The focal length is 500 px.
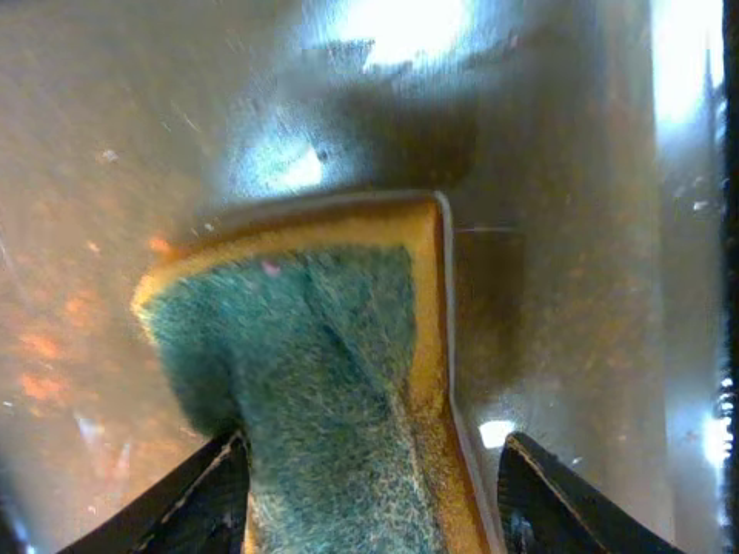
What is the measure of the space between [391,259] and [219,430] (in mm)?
51

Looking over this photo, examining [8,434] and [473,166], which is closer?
[473,166]

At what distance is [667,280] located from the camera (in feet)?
0.324

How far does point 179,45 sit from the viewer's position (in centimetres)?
9.1

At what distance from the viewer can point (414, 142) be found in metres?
0.093

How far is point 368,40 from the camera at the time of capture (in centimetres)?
8.8

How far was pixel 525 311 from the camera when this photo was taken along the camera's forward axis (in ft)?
0.334

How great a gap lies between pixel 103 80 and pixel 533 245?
0.288ft

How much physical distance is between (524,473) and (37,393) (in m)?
0.106

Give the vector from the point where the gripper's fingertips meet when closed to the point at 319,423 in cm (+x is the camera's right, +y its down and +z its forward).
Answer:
(-1.0, -0.6, 0.1)

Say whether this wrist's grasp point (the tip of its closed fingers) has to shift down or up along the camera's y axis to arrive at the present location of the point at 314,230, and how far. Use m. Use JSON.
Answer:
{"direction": "up", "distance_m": 0.043}

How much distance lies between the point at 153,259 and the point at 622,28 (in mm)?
98

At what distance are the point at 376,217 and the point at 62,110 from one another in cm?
6.4

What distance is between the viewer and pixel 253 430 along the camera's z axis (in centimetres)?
9.8

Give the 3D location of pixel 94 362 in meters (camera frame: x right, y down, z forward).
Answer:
(-0.061, 0.019, 0.110)

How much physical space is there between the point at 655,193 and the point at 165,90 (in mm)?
94

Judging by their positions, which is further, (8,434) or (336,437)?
(8,434)

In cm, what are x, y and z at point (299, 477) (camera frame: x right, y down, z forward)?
(-1.4, 4.0, 9.9)

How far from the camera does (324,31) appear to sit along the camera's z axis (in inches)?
3.48

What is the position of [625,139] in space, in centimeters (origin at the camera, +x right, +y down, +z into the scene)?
(4.7, -2.5, 9.1)

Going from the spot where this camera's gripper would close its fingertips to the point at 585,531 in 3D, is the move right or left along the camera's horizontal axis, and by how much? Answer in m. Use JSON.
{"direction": "right", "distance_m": 0.026}

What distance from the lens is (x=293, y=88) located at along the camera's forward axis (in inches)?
3.61

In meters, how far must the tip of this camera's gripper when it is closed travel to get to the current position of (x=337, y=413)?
0.011

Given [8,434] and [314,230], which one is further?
[8,434]

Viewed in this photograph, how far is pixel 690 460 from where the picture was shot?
0.359ft
